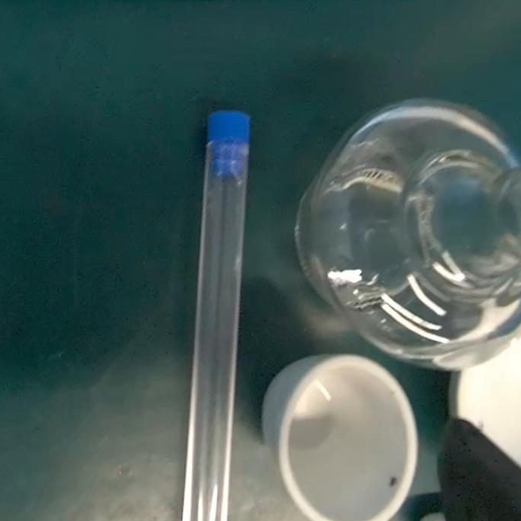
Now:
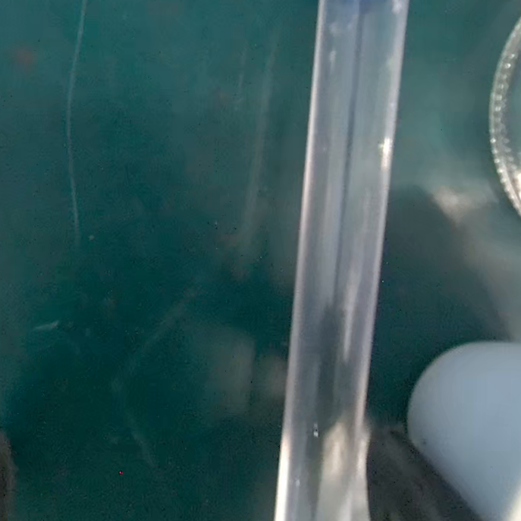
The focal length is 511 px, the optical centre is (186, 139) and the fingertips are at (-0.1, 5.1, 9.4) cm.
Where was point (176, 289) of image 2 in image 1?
[132, 330]
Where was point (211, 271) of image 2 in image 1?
[151, 320]
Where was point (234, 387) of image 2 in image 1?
[166, 379]
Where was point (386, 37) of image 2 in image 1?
[236, 197]
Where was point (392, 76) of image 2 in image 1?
[240, 217]
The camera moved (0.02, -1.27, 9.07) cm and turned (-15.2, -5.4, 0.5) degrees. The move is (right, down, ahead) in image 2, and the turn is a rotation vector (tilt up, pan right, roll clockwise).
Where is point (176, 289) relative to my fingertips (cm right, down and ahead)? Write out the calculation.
Same point in image 1: (132, 330)
Lens distortion: small, but non-square pixels can throw off triangulation
Depth by eye ~ 9.7 cm
Right of the camera ~ -0.2 cm
Down from the camera ~ 2.7 cm
Offset = (right, down, depth) - fingertips = (-0.2, 2.7, 9.7) - (-0.1, 5.1, 9.4) = (-0.1, -2.4, 0.3) cm
If I closed now, would that point be between the fingertips? no
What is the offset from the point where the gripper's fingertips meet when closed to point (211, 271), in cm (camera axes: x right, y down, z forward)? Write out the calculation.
Same point in image 1: (151, 320)
Lens distortion: small, but non-square pixels can throw off triangulation
Depth by eye ~ 9.8 cm
Right of the camera = (x - centre x) * depth / focal length = (211 - 186) * 9.8 / 511 = 0.5 cm
Down from the camera = (y - centre y) * depth / focal length = (271 - 139) * 9.8 / 511 = 2.5 cm
Offset = (right, down, depth) - fingertips = (0.5, 2.5, 9.8) - (-0.1, 5.1, 9.4) = (0.6, -2.6, 0.4) cm
If I closed now, would that point be between the fingertips? no
